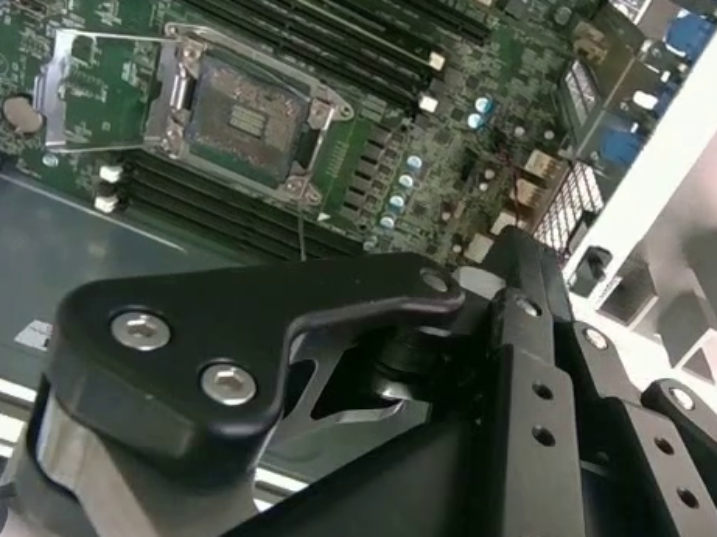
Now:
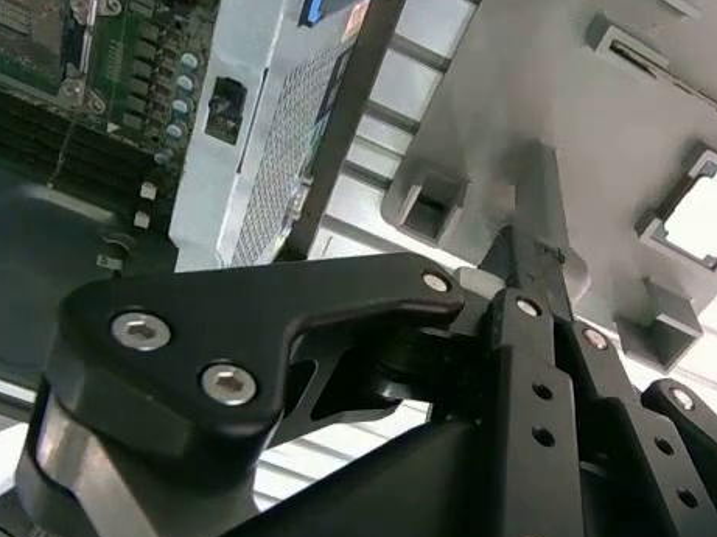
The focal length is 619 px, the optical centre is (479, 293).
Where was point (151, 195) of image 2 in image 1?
hidden
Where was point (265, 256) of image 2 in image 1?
hidden
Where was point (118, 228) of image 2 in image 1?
hidden
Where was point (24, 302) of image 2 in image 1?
hidden
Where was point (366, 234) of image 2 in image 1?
hidden
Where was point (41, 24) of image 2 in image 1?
[276, 128]
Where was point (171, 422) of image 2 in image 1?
on the gripper
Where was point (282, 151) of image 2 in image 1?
hidden
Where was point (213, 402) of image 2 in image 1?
on the gripper
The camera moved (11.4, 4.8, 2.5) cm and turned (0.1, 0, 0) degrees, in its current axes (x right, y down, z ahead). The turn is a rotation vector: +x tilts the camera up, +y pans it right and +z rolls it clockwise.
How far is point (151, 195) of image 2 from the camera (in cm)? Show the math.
Same point in image 1: hidden, so can't triangulate
Depth by eye ≈ 34.5 cm
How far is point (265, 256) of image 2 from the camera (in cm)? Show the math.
Same point in image 1: hidden, so can't triangulate
Depth by eye ≈ 32.3 cm
